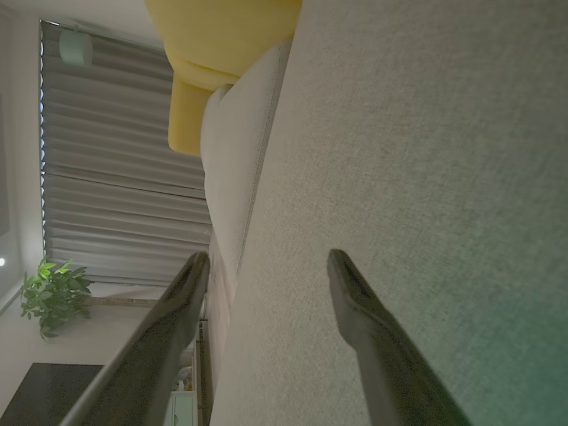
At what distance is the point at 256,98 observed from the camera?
63.5 centimetres

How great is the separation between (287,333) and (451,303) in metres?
0.14

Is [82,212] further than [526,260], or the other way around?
[82,212]

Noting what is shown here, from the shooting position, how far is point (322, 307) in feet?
0.62

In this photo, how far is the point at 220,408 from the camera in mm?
410

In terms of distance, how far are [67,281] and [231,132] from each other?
122.73 inches

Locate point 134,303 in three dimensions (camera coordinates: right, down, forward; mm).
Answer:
(-1759, 1055, 3230)

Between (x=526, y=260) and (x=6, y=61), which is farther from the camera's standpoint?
(x=6, y=61)

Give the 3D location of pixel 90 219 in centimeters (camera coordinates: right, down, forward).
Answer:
(-243.0, 7.2, 348.8)

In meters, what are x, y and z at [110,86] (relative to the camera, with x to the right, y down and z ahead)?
(-1.906, -1.390, 3.160)

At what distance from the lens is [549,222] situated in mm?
96

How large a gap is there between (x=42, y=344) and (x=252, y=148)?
342.8 cm

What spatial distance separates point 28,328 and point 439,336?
398.5 centimetres

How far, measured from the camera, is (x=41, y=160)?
3149 mm

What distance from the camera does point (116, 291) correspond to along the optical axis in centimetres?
372.3

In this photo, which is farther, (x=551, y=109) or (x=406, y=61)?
(x=406, y=61)

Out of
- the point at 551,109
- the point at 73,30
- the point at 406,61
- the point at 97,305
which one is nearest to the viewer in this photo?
the point at 551,109

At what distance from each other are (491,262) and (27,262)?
4690mm

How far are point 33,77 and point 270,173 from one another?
3.86 m

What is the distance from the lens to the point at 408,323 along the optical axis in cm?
13.5

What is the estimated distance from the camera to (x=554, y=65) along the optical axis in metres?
0.10

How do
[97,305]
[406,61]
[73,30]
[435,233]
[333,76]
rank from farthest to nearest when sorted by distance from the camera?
[97,305] → [73,30] → [333,76] → [406,61] → [435,233]

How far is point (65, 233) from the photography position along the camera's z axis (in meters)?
3.45
